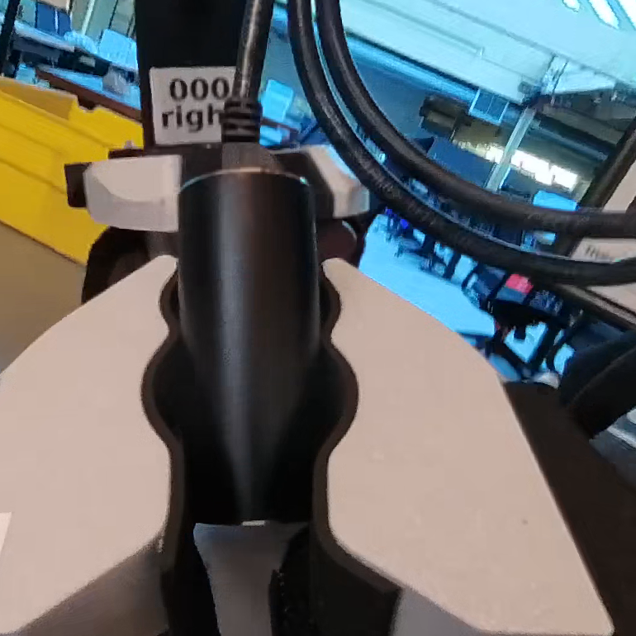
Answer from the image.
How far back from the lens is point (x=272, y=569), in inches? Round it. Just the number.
11
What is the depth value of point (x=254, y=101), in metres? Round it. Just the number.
0.12
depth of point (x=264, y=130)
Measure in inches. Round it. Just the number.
104
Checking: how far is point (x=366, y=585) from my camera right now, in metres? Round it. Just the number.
0.07
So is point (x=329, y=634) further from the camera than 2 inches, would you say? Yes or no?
yes
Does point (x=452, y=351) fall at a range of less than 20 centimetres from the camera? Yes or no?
yes
